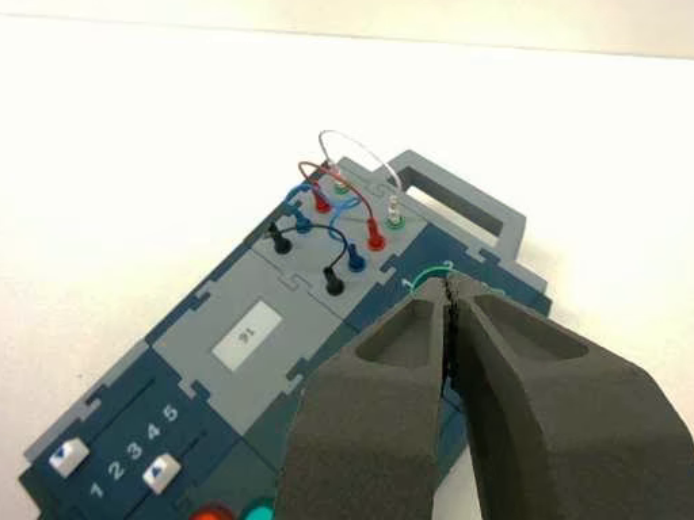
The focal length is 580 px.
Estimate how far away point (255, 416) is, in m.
0.38
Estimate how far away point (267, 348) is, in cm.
41.0
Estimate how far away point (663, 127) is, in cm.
58.6
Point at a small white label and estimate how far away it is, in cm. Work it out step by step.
Position in the image: (258, 322)
Endpoints: (222, 361), (271, 309)
Size in the image = sqrt((271 - 222)^2 + (361 - 309)^2) = 71 px
True size: about 4.9 cm
Distance = focal length * true size / size in the image = 580 * 4.9 / 71 = 40.0 cm
